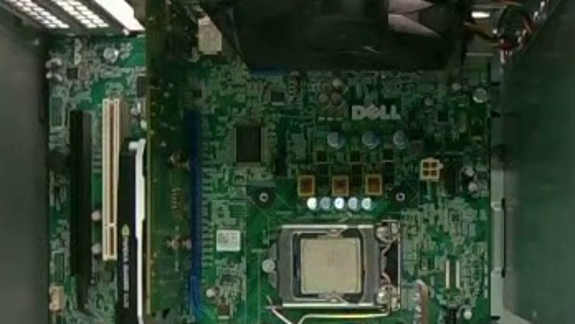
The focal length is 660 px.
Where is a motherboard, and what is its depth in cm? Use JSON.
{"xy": [251, 220], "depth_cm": 35.9}
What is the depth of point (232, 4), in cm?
21.9
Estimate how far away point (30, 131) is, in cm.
34.5
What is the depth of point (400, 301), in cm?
35.9
